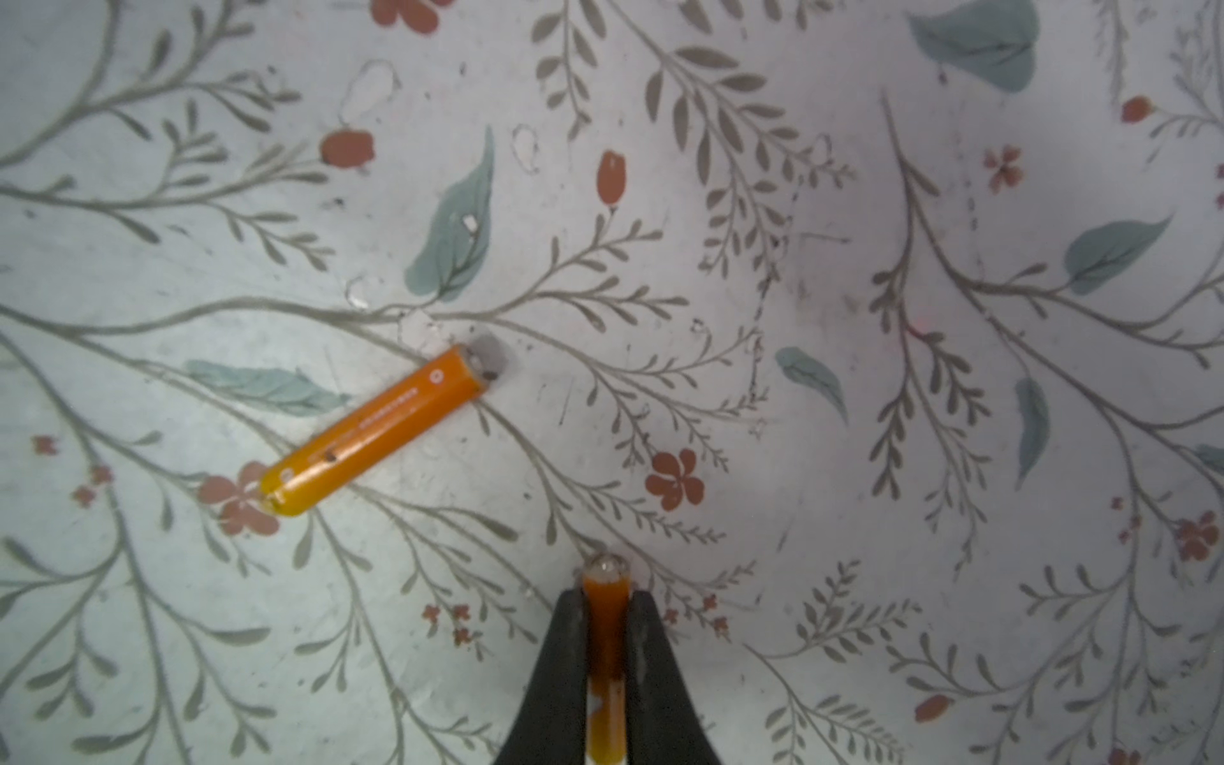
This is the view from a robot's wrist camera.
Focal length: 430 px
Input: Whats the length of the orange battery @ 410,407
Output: 4.4 centimeters
